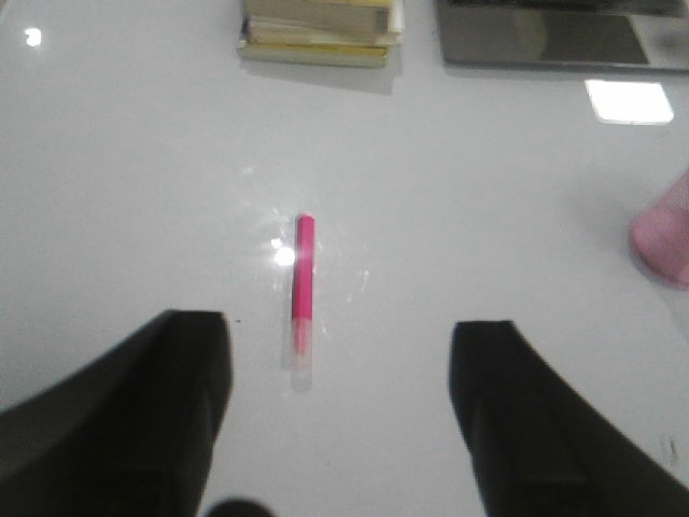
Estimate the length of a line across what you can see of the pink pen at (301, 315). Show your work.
Actual size ≈ 14.0 cm
Edge pixels: (300, 390), (304, 215)
Apparent size = √((304 - 300)² + (390 - 215)²) = 175 px
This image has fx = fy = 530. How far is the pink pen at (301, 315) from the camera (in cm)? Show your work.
Distance = focal length · actual size / apparent size = 530 · 14.0 / 175 = 42.4 cm
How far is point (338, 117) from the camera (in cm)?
51.4
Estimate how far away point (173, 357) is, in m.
0.098
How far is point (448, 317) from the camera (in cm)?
40.6
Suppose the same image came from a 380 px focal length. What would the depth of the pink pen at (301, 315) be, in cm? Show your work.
Distance = focal length · actual size / apparent size = 380 · 14.0 / 175 = 30.4 cm
